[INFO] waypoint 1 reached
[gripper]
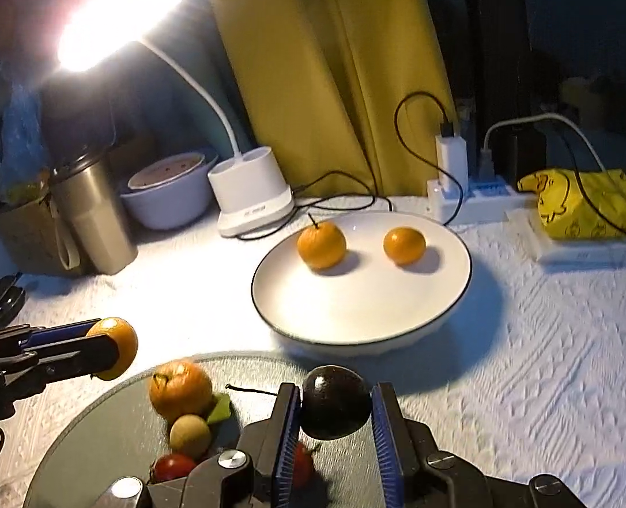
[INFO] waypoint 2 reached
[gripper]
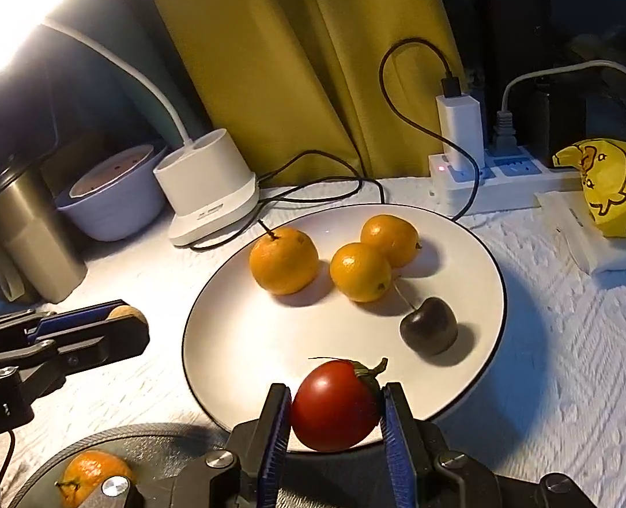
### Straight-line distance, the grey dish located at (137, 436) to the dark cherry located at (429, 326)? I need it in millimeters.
176

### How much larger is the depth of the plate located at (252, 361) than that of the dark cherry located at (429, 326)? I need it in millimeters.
39

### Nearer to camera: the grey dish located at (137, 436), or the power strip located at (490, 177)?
grey dish

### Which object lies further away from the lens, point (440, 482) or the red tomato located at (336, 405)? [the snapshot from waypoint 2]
red tomato located at (336, 405)

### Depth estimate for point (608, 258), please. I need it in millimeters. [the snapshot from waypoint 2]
159

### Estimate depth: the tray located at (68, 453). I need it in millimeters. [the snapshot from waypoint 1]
197

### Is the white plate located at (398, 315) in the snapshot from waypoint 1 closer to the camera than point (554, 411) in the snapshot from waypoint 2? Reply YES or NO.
NO.

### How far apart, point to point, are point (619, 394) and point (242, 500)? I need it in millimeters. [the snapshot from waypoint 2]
171

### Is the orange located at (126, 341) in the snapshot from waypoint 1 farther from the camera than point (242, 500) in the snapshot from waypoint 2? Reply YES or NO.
YES.

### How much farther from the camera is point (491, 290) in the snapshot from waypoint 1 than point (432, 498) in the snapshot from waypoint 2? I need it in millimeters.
198

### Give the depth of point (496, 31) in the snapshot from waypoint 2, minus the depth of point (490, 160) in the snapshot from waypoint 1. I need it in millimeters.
-114

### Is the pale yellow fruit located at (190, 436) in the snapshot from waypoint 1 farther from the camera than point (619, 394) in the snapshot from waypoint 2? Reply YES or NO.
YES.

